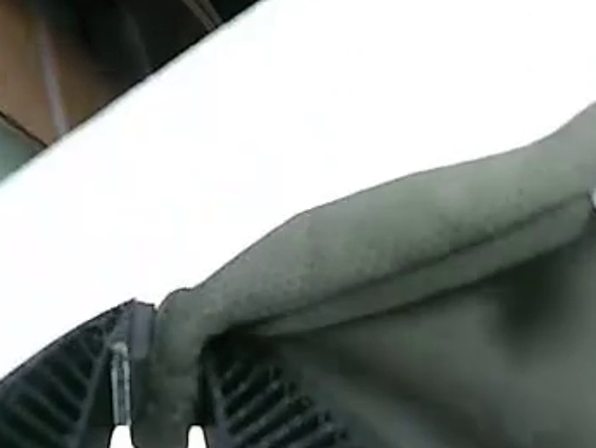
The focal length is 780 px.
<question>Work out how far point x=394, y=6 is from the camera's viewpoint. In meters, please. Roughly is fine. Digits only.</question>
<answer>0.50</answer>
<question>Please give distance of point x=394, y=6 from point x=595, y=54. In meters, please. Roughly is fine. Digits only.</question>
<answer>0.13</answer>
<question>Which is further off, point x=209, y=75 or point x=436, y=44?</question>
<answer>point x=209, y=75</answer>
